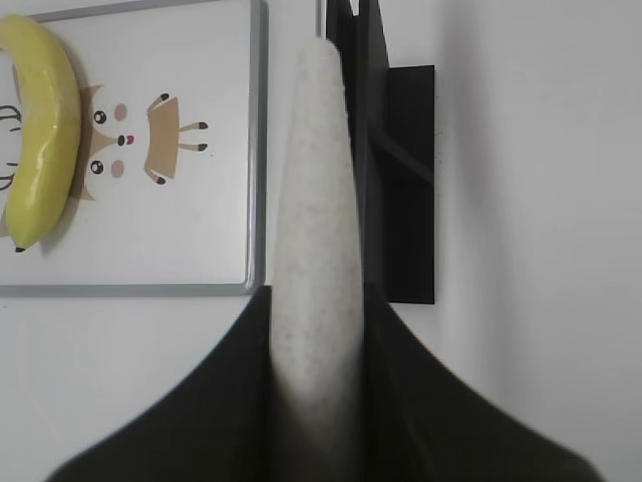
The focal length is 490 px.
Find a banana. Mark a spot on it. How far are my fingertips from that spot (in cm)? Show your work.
Where the fingertips would meet: at (318, 325), depth ≈ 12.1 cm
Banana: at (50, 92), depth ≈ 34.6 cm
Forward = object depth - fingertip depth = 34.6 - 12.1 = 22.5 cm
Right of the fingertips ≈ -18.8 cm
Down from the fingertips ≈ -11.6 cm
Straight-line distance = √(forward² + right² + down²) = √(22.5² + (-18.8)² + (-11.6)²) = 31.5 cm
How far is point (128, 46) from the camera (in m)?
0.37
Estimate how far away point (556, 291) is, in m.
0.30
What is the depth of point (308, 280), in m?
0.10
